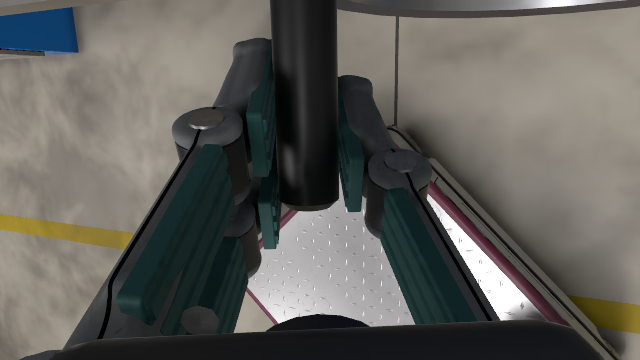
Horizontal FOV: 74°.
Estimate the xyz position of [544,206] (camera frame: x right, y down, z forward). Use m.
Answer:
(0.521, 0.061, 0.986)

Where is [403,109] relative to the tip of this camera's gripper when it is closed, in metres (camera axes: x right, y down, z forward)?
(0.212, -0.160, 0.928)

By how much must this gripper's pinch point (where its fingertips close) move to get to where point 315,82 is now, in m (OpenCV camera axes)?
(0.003, -0.009, -0.021)

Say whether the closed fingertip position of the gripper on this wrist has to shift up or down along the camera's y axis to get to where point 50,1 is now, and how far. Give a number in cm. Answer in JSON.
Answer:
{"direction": "up", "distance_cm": 10.5}

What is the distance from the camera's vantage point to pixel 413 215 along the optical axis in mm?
86

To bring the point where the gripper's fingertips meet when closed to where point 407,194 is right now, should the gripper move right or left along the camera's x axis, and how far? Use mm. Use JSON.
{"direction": "right", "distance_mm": 23}

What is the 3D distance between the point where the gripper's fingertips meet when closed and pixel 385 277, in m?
0.826

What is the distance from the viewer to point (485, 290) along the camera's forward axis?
0.838 m

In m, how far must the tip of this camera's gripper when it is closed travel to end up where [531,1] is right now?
0.106

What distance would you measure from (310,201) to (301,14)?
4.9cm

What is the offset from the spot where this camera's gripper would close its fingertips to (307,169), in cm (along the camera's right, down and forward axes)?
(0.1, 1.3, -1.6)

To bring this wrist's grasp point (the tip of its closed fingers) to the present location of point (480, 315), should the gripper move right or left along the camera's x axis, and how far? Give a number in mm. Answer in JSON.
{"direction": "right", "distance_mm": 29}

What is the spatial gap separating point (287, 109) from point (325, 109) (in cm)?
1.0

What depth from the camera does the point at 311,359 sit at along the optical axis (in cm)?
2.2

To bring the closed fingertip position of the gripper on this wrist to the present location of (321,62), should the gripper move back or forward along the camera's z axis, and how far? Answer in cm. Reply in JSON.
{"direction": "back", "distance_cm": 2.1}

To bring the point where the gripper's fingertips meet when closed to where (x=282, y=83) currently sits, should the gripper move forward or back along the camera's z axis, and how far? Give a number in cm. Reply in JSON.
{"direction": "back", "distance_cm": 1.9}

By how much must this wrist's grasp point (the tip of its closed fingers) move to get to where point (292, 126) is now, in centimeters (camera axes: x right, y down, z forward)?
(-0.3, 0.2, -1.8)

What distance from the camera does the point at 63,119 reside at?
1.517 m

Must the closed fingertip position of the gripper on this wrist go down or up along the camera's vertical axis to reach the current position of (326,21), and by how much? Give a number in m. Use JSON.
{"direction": "up", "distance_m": 0.025}
